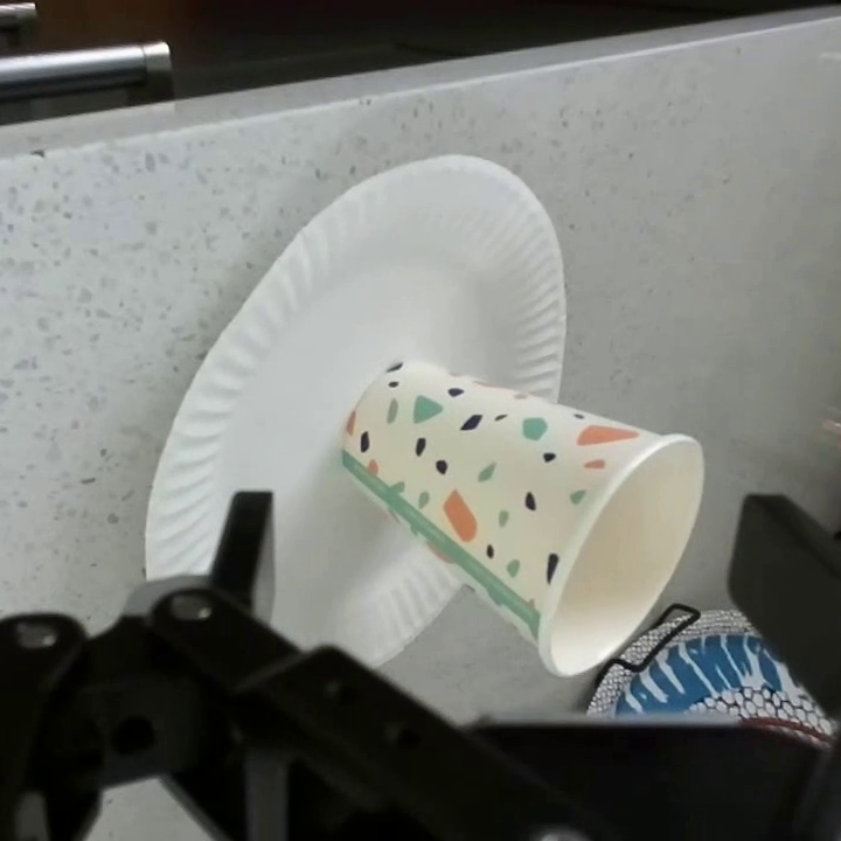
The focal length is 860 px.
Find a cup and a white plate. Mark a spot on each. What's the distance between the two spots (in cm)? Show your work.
Cup: at (543, 492), depth ≈ 26.3 cm
White plate: at (418, 272), depth ≈ 32.0 cm
Offset in the image plane ≈ 8.4 cm
Depth offset = 32.0 - 26.3 = 5.7 cm
Distance = sqrt(offset in the image plane^2 + depth offset^2) = sqrt(8.4^2 + 5.7^2) = 10.2 cm
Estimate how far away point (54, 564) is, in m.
0.262
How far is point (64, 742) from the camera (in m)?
0.097
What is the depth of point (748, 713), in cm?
67.9
